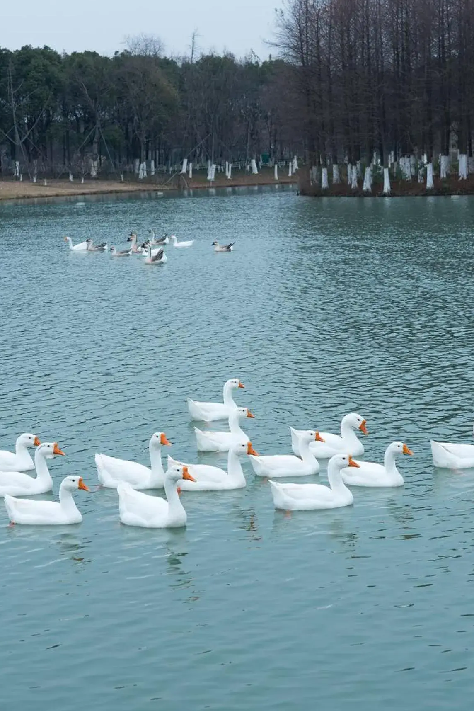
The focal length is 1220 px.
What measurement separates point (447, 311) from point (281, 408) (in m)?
14.3

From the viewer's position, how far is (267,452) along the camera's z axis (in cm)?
2450

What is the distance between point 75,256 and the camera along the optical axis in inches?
2563

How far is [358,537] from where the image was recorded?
64.1ft

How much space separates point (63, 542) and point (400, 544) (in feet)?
17.5

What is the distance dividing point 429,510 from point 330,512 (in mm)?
1662

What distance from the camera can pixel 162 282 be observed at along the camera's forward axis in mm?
53577

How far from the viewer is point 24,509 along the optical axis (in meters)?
20.5

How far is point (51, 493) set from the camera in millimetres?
22378

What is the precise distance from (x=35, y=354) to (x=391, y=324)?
1120 cm

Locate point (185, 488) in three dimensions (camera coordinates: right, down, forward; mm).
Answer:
(-936, 2399, 22110)

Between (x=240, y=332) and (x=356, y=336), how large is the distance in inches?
153

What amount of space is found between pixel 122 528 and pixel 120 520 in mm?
344

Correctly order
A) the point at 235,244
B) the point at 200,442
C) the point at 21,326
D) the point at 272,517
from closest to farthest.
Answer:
the point at 272,517
the point at 200,442
the point at 21,326
the point at 235,244

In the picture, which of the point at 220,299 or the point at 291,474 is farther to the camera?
the point at 220,299

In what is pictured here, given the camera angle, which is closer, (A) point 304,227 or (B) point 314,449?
(B) point 314,449

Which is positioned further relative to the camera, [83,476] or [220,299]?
[220,299]

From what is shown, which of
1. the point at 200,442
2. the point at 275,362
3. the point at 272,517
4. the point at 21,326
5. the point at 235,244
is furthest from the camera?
the point at 235,244

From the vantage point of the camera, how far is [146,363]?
33776 millimetres

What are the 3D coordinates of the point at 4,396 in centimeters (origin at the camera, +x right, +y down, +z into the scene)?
(-573, 100, 3016)

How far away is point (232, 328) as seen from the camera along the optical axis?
39275mm

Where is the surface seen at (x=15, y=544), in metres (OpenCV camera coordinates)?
(-3.55, 3.04, 19.77)

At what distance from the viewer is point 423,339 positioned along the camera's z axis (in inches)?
1405
